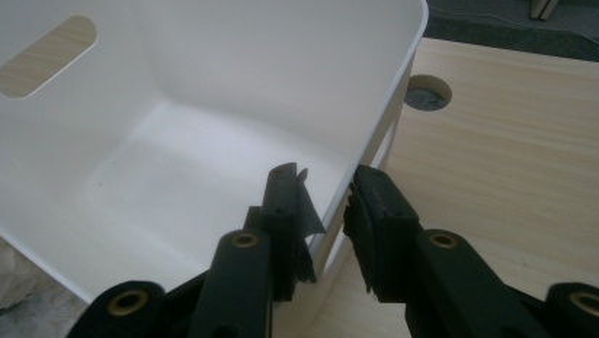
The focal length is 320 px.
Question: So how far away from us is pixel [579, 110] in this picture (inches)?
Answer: Somewhere near 11.1 inches.

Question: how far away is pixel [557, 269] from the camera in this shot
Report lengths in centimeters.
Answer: Close to 21.7 centimeters.

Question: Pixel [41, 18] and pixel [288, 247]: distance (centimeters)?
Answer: My estimate is 27.5 centimeters.

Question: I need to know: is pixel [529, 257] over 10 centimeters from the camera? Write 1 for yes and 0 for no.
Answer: 1

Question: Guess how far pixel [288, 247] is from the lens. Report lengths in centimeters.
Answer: 7.3 centimeters.

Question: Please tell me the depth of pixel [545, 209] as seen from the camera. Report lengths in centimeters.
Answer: Pixel [545, 209] sits about 24.0 centimeters away.

